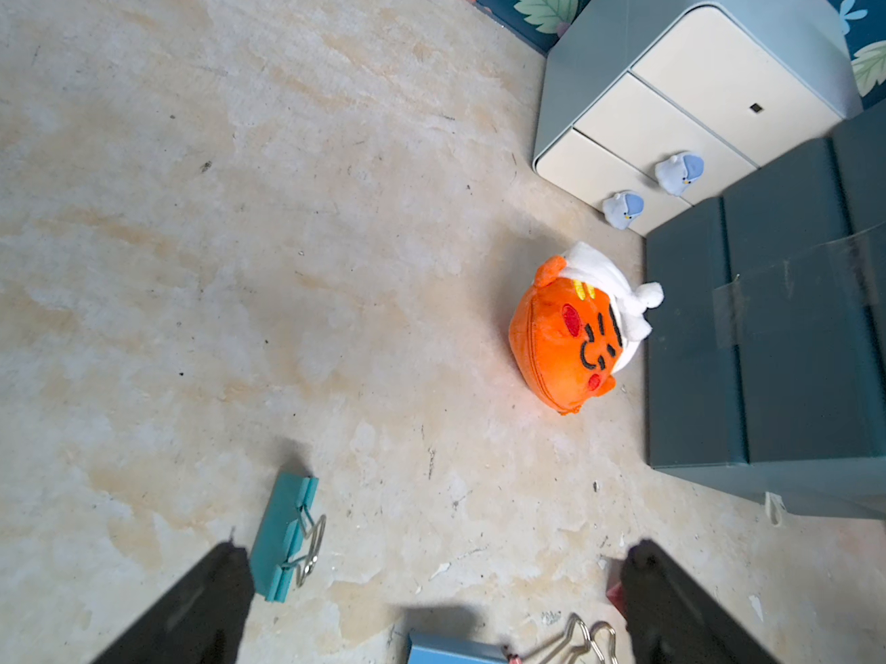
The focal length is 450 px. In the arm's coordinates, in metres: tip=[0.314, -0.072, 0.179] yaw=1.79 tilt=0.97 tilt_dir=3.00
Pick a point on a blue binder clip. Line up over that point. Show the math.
Blue binder clip: at (291, 527)
Going straight down, the gripper lands at: (305, 537)
Offset right in the picture ≈ -0.006 m
Offset up in the picture ≈ 0.004 m
Picture right, in the arm's axes = (cos(yaw), sin(yaw)) = (cos(1.79), sin(1.79)) = (-0.217, 0.976)
Picture up, in the arm's axes = (-sin(yaw), cos(yaw)) = (-0.976, -0.217)
Move = offset right · picture right + offset up · picture up = -0.006 · (-0.217, 0.976) + 0.004 · (-0.976, -0.217) = (-0.003, -0.007) m
Goal = tip + move = (0.314, -0.072) + (-0.003, -0.007) = (0.311, -0.079) m
Distance to move = √((-0.003)² + (-0.007)²) = 0.008 m
Lined up to begin with (within 0.02 m)? 0.008 < 0.02, so yes
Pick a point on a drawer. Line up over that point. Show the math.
Drawer: at (635, 124)
Going straight down, the gripper lands at: (305, 537)
Offset right in the picture ≈ 0.193 m
Offset up in the picture ≈ 0.257 m
Picture right, in the arm's axes = (cos(yaw), sin(yaw)) = (cos(1.79), sin(1.79)) = (-0.217, 0.976)
Picture up, in the arm's axes = (-sin(yaw), cos(yaw)) = (-0.976, -0.217)
Move = offset right · picture right + offset up · picture up = 0.193 · (-0.217, 0.976) + 0.257 · (-0.976, -0.217) = (-0.293, 0.133) m
Goal = tip + move = (0.314, -0.072) + (-0.293, 0.133) = (0.021, 0.061) m
Distance to move = √((-0.293)² + 0.133²) = 0.322 m
Lined up to begin with (within 0.02 m)? 0.322 ≥ 0.02, so no
